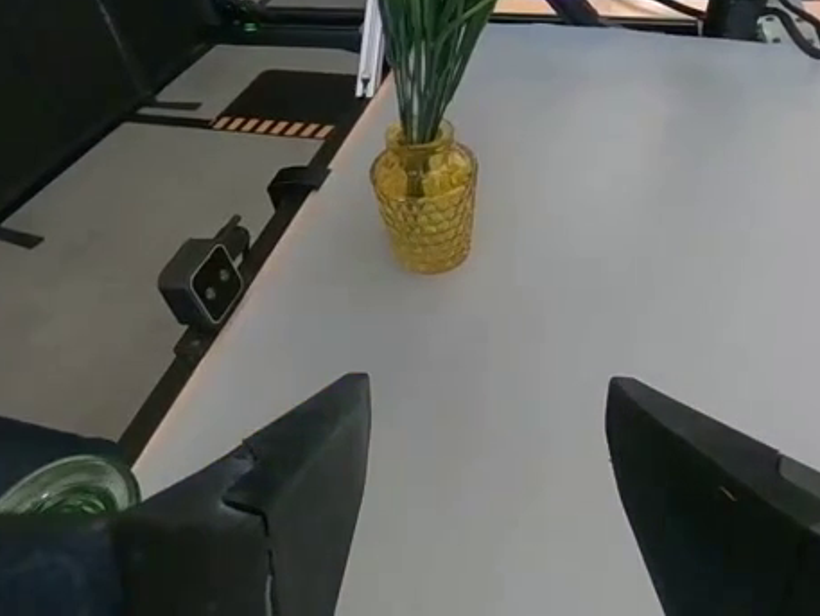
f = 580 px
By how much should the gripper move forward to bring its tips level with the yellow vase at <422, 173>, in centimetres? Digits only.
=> 29.1
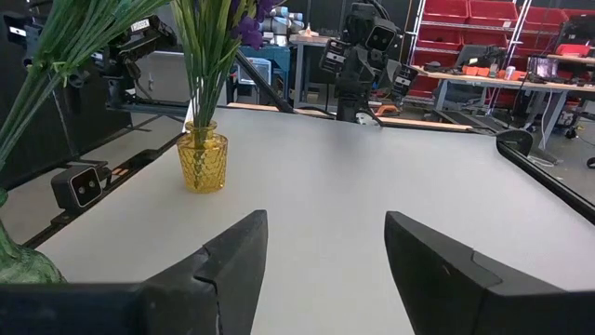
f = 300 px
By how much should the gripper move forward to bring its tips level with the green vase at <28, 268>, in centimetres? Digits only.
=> 6.8
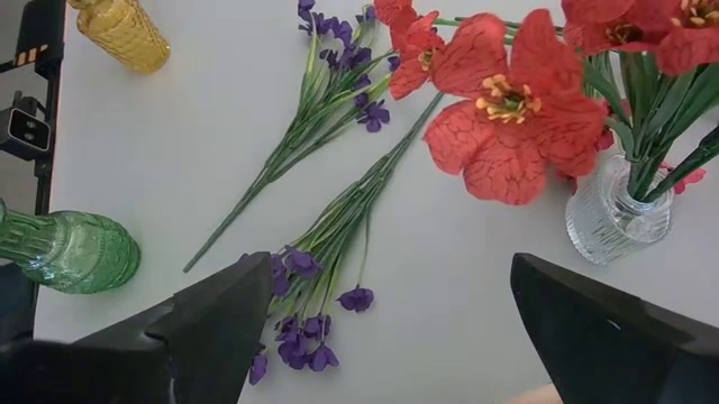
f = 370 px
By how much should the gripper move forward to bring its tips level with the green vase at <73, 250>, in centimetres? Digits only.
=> 17.2
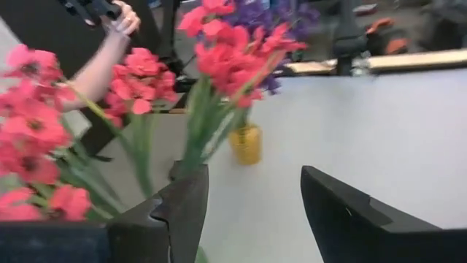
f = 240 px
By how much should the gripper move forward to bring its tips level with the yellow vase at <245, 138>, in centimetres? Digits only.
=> 38.4
